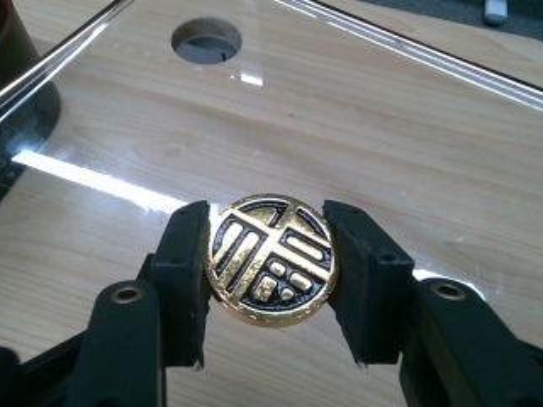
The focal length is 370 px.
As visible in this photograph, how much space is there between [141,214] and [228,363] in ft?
0.284

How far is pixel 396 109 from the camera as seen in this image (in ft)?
0.804

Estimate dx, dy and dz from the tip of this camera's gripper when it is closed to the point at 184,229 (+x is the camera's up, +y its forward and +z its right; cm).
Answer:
(0.0, -2.8, -1.8)

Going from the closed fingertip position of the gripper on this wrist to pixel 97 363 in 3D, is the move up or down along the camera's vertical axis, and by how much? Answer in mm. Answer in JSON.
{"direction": "down", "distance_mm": 16}

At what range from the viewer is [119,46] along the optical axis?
0.245 m

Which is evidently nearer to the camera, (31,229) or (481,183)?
(31,229)

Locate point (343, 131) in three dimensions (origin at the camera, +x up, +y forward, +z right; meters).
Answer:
(0.044, 0.231, 0.043)

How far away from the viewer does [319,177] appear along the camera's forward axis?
0.702 ft

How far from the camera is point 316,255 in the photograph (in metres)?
0.089

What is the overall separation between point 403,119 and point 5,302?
0.798 feet

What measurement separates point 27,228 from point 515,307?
24.8 cm

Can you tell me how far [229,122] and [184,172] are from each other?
4.4 cm

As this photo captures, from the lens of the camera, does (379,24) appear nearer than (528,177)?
No

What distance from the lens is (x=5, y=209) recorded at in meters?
0.181

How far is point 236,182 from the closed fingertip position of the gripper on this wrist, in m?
0.097

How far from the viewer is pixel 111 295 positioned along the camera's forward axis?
2.54 inches

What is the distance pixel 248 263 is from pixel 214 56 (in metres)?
0.204

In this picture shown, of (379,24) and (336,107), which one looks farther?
(379,24)

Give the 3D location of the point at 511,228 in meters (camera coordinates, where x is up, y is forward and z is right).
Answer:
(-0.013, 0.214, 0.130)

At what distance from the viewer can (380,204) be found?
21.0 cm

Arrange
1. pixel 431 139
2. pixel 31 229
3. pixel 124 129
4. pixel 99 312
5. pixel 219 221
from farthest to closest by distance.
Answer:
1. pixel 431 139
2. pixel 124 129
3. pixel 31 229
4. pixel 219 221
5. pixel 99 312

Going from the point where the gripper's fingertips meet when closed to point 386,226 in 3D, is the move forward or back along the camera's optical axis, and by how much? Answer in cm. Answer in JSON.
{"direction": "forward", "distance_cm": 9.2}

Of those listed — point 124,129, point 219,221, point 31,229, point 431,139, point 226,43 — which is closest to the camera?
point 219,221

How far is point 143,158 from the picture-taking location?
0.675ft

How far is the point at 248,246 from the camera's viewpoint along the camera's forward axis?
8.9cm

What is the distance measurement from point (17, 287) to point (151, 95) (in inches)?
5.27

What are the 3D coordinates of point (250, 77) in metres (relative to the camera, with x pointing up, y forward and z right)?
(0.084, 0.244, -0.014)
